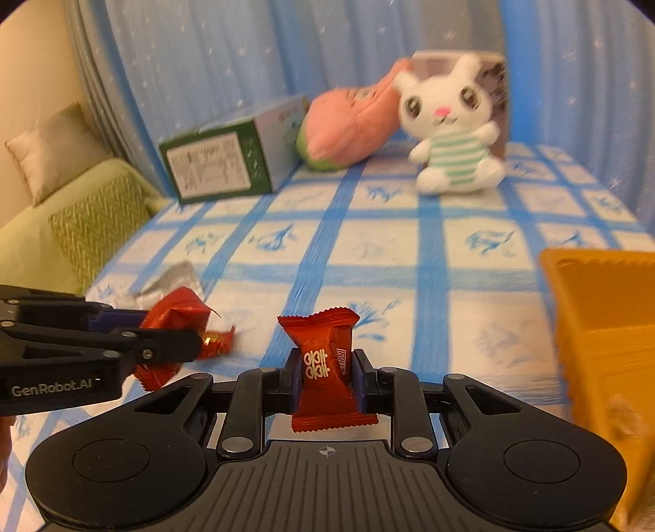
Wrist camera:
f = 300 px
Tell me the depth offset from point (457, 83) to point (195, 122). I'd say 62.0 cm.
Estimate the distance from the camera to the small red wrapper near (215, 342). 23.7 cm from the camera.
Looking at this photo, would you say point (201, 167) is nearer to the camera than point (447, 246)? Answer yes or no. No
Say the depth of point (213, 326). Maybe 27.4 cm.
